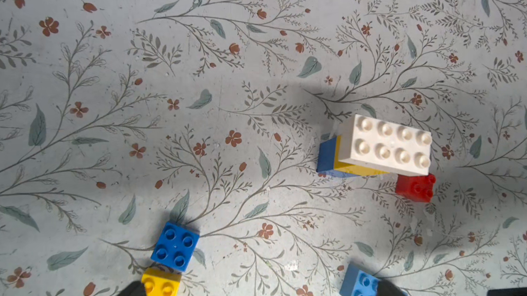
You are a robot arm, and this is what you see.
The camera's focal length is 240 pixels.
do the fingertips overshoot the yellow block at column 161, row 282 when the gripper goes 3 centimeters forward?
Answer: no
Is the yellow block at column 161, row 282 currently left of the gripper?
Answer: yes
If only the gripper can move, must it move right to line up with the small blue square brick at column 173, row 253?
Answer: no
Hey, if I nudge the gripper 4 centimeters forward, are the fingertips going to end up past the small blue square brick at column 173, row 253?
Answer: no
